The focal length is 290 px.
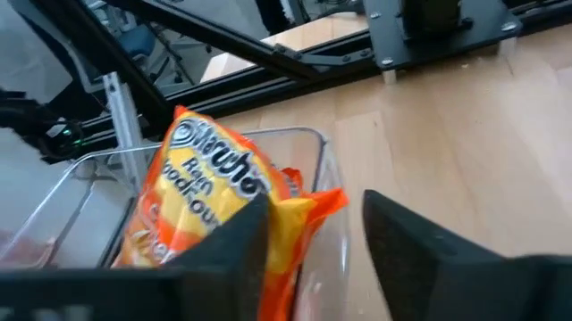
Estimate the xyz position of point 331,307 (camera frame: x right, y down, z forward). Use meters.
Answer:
(0.032, 0.101, 0.197)

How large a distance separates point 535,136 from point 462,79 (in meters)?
0.089

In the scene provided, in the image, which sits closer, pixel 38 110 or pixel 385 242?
pixel 385 242

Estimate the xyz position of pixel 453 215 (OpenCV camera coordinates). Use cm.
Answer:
(12.0, 3.9, 20.4)

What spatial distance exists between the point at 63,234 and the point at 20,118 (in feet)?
1.018

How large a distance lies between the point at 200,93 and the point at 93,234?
22.4 centimetres

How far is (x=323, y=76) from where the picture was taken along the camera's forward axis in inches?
13.18

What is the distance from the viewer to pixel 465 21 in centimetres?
28.1

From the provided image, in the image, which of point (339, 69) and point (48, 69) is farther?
point (48, 69)

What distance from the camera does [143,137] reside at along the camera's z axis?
39.7cm

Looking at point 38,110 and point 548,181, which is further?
point 38,110

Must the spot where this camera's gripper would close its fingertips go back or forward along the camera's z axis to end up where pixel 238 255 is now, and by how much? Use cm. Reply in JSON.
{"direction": "back", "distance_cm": 4.5}

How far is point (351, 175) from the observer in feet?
0.850

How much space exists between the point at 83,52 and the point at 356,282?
1.225 feet

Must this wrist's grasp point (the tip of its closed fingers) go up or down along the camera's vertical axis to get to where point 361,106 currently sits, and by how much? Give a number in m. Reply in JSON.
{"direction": "up", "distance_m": 0.076}

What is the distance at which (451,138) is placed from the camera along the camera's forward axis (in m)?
0.243

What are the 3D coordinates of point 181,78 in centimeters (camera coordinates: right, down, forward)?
(-90.5, -71.5, 255.1)

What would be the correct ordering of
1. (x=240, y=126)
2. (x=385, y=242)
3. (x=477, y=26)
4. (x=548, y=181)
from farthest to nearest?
(x=240, y=126), (x=477, y=26), (x=548, y=181), (x=385, y=242)

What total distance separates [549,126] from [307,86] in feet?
0.747

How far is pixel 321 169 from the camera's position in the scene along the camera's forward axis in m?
0.143

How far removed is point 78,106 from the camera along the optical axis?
233.1 cm

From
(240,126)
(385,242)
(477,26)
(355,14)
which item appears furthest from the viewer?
(355,14)

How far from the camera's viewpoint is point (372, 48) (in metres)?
0.353

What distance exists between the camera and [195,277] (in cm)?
4.2

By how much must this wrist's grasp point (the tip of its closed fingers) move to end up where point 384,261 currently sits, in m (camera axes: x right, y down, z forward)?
(0.019, 0.012, -0.024)

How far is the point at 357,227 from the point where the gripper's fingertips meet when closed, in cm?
13.1

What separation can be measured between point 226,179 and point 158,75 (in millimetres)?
2809
